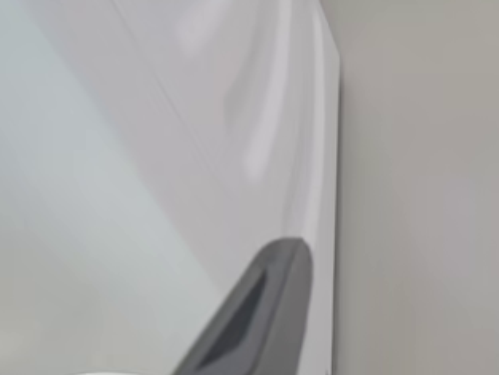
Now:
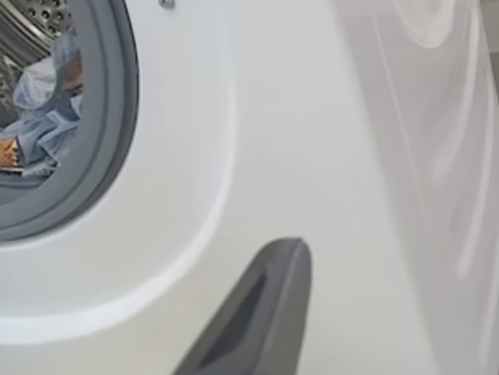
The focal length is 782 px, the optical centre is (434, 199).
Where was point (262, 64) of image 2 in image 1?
out of view
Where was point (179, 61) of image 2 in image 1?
out of view
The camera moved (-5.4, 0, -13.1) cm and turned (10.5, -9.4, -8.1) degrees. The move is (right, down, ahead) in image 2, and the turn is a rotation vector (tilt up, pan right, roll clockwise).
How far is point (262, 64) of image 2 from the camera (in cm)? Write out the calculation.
Match in image 1: out of view, so can't triangulate
Estimated depth ≈ 42.6 cm
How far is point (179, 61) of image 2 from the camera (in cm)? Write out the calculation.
Match in image 1: out of view, so can't triangulate
Estimated depth ≈ 45.6 cm
